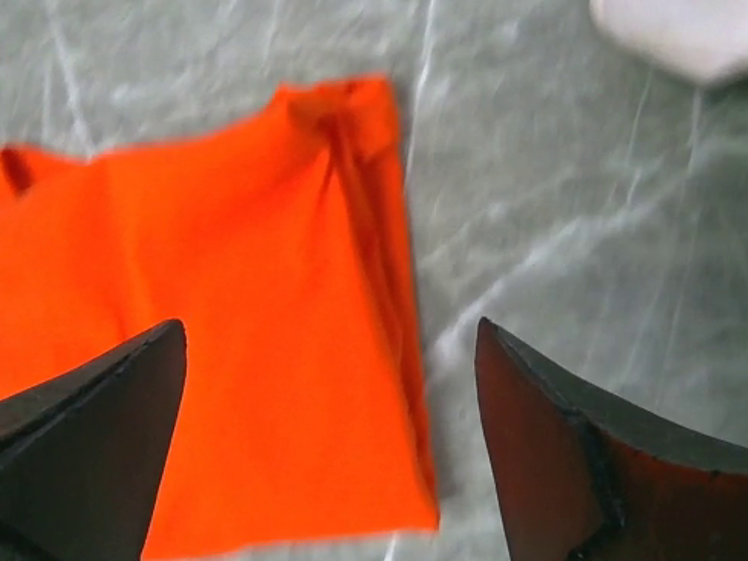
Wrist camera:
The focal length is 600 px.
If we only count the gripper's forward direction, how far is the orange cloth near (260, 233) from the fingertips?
Around 9.0 centimeters
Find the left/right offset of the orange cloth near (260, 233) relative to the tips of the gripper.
3.2 centimeters to the left
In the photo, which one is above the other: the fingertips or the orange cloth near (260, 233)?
The orange cloth near (260, 233)
